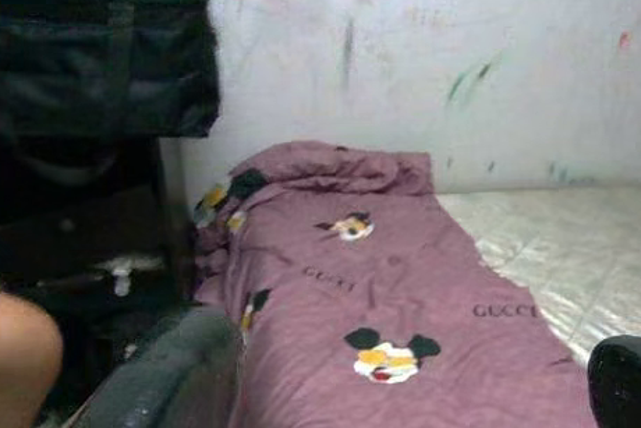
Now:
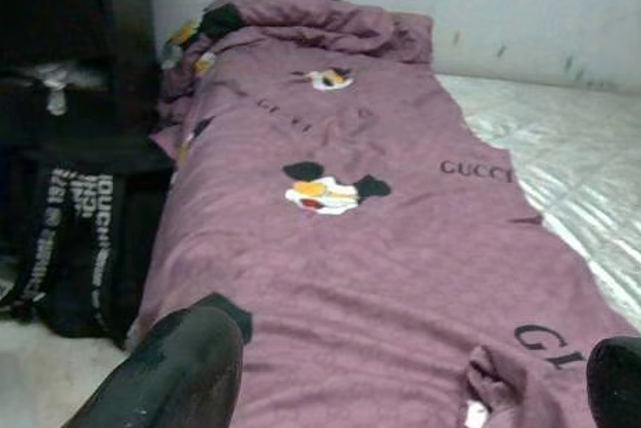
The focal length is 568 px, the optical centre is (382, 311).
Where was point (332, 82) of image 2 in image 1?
[356, 231]
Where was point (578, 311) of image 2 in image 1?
out of view
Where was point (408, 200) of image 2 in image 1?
[458, 355]
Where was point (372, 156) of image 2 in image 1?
[415, 311]
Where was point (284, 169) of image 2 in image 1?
[346, 339]
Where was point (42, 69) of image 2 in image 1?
[112, 262]
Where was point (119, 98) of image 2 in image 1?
[175, 273]
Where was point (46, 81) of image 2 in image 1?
[115, 271]
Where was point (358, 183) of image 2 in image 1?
[411, 344]
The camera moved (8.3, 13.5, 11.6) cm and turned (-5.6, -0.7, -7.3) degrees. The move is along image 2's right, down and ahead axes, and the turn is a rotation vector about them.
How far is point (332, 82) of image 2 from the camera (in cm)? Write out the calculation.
Same point in image 1: (356, 231)
Lens distortion: small
Corrected for the turn = (356, 231) rotated by (5.6, 0.7, 7.3) degrees = (377, 171)
Shift in y = 171 - 82 = 89 px
Pixels from centre = 171 - 311 = -140 px
Depth = (focal length * move down - pixels from centre * move ahead) / shift = (568 * 13.5 - (-140) * 11.6) / 89 = (7668 - (-1624)) / 89 = 9292 / 89 = 104.4 cm
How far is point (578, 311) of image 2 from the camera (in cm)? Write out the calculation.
Same point in image 1: out of view, so can't triangulate
Depth: about 53.5 cm
